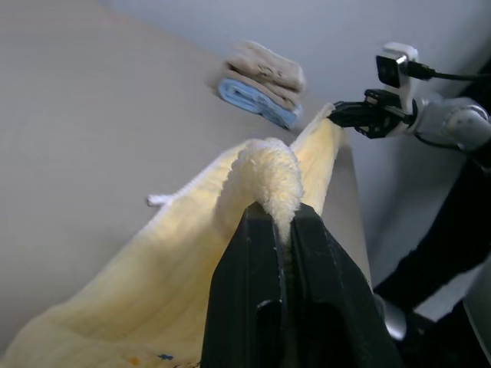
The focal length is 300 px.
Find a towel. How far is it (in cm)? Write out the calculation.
Location: (255, 60)
Opposite edges: (238, 53), (305, 86)
Apparent size = √((305 − 238)² + (86 − 53)²) = 75 px
Physical size ≈ 14.1 cm
Depth = focal length × physical size ÷ apparent size = 300 × 14.1 ÷ 75 = 56.4 cm
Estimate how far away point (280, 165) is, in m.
0.089
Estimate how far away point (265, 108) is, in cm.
55.9
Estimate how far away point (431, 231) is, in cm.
84.9
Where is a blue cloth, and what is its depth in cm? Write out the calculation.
Location: (238, 93)
Opposite edges: (218, 87), (298, 118)
Apparent size = √((298 − 218)² + (118 − 87)²) = 86 px
Physical size ≈ 15.9 cm
Depth = focal length × physical size ÷ apparent size = 300 × 15.9 ÷ 86 = 55.5 cm
